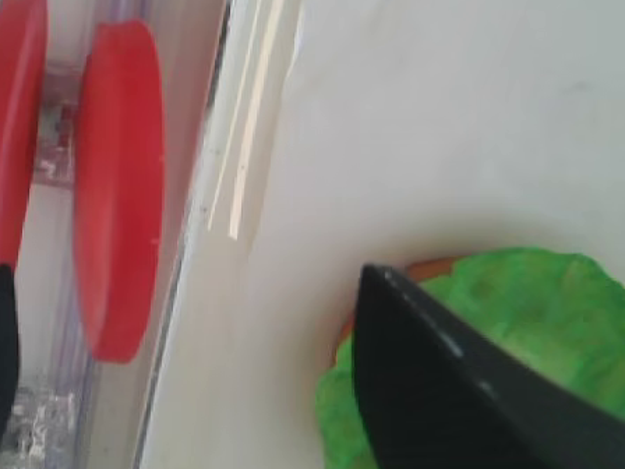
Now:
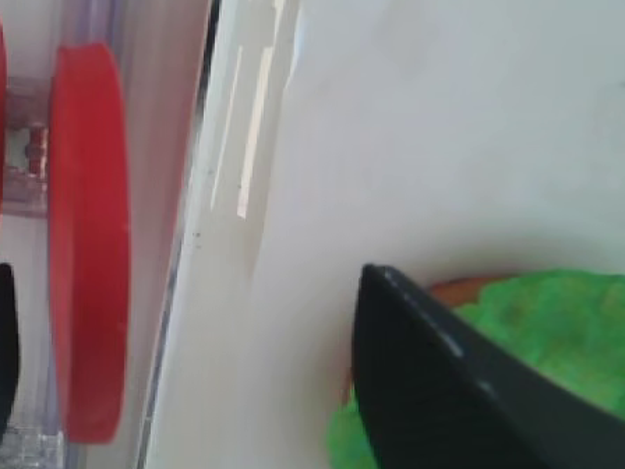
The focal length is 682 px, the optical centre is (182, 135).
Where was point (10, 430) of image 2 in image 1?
[25, 391]
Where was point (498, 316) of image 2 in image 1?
[469, 288]
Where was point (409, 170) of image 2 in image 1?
[393, 157]
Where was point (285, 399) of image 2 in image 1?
[277, 369]
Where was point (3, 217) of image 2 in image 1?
[34, 186]
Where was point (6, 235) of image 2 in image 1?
[33, 203]
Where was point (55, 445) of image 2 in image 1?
[66, 406]
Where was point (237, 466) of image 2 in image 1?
[231, 433]
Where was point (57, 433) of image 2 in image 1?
[69, 395]
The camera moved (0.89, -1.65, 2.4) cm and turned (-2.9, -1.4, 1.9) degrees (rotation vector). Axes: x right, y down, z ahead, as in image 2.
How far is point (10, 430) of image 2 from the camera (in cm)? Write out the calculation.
Match in image 1: (25, 391)
Lens distortion: small
Without the rotation = (25, 391) rotated by (2.9, 1.4, -1.9) degrees = (53, 356)
Parallax in y = 356 - 430 = -74 px
Pixels from centre = 356 - 135 = 221 px
Depth = (focal length * move down - pixels from centre * move ahead) / parallax = (682 * (-1.65) - 221 * 2.4) / (-74) = (-1125.3 - 530.4) / (-74) = -1655.7 / (-74) = 22.4 cm
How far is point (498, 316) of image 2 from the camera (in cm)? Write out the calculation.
Match in image 1: (469, 288)
Lens distortion: small
Without the rotation = (469, 288) rotated by (2.9, 1.4, -1.9) degrees = (490, 244)
Parallax in y = 244 - 316 = -72 px
Pixels from centre = 244 - 135 = 109 px
Depth = (focal length * move down - pixels from centre * move ahead) / parallax = (682 * (-1.65) - 109 * 2.4) / (-72) = (-1125.3 - 261.6) / (-72) = -1386.9 / (-72) = 19.3 cm
